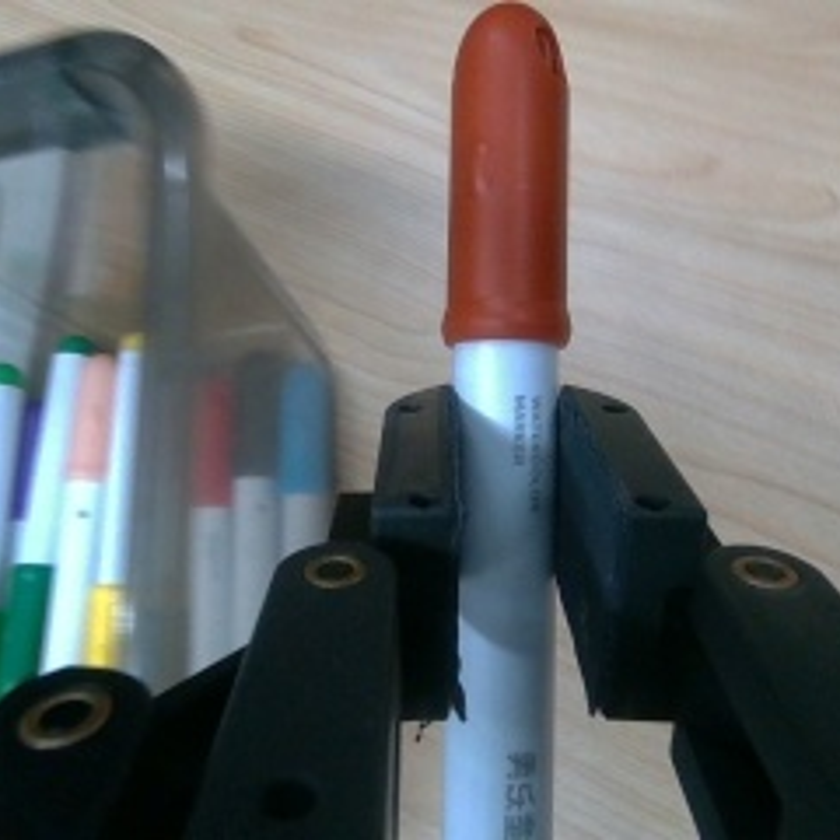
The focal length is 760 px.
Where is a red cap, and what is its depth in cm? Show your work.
Pixel: (509, 92)
Edges: (454, 172), (566, 175)
Span in the image = √((566 − 454)² + (175 − 172)²) = 112 px
Physical span ≈ 1.6 cm
Depth = focal length × physical span / span in the image = 760 × 1.6 / 112 = 10.9 cm
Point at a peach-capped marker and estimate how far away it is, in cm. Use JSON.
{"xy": [505, 327], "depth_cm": 9.9}
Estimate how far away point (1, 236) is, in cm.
25.3
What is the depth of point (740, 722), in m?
0.059
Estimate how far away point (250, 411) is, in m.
0.265
